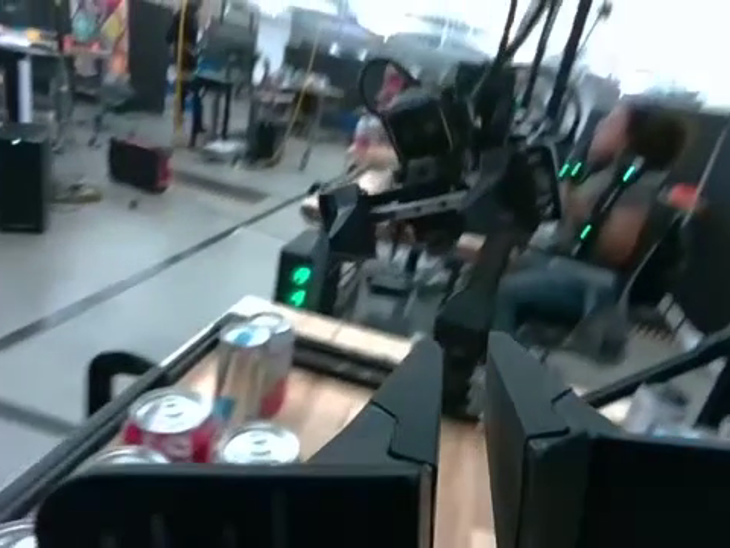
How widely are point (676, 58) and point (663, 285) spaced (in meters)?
3.27

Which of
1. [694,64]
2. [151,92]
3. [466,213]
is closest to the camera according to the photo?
[466,213]

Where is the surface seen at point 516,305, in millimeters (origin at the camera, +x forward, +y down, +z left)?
(1997, 129, -625)

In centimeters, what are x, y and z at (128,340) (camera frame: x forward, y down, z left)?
(233.4, 30.6, 108.9)

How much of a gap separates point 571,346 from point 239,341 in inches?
69.21

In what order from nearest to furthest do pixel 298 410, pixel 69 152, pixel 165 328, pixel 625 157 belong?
pixel 298 410, pixel 625 157, pixel 165 328, pixel 69 152

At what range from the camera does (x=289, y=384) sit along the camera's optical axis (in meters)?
0.72

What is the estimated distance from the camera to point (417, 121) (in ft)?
1.20

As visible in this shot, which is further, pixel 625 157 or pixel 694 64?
pixel 694 64

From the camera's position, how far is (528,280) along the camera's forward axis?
1969 mm

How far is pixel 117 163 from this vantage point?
4.47 metres

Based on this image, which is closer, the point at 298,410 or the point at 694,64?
the point at 298,410

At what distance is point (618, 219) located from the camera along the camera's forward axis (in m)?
1.88

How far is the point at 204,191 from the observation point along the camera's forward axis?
16.024 feet

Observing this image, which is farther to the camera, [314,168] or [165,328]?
[314,168]

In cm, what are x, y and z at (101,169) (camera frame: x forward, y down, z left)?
(476.8, -97.9, 247.4)

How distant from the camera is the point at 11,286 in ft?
8.52

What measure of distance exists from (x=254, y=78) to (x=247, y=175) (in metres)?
1.05

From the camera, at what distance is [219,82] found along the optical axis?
549.8cm

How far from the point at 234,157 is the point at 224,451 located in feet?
19.27

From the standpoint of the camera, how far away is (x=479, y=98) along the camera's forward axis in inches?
15.71

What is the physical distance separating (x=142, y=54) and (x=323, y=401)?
18.699 feet

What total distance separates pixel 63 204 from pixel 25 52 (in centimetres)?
104.7
